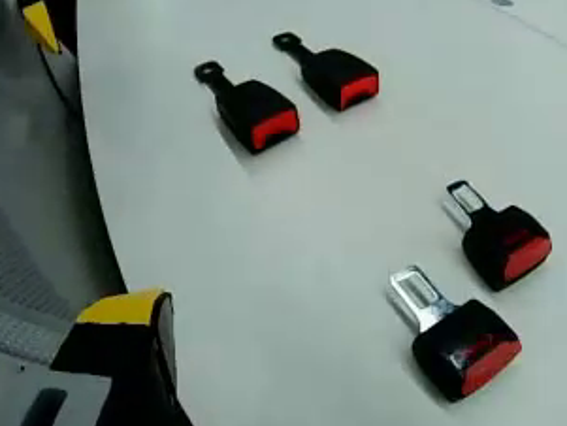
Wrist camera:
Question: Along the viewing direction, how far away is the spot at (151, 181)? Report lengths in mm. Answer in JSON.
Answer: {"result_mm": 325}

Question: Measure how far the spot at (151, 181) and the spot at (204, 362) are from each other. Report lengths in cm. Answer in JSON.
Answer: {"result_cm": 16}

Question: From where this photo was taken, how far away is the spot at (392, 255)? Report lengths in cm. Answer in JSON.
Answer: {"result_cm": 27}

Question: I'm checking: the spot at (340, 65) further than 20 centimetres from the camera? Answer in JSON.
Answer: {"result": true}

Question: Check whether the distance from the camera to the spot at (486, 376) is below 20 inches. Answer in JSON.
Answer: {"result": true}

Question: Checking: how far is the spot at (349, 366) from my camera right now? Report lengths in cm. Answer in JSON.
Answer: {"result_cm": 23}

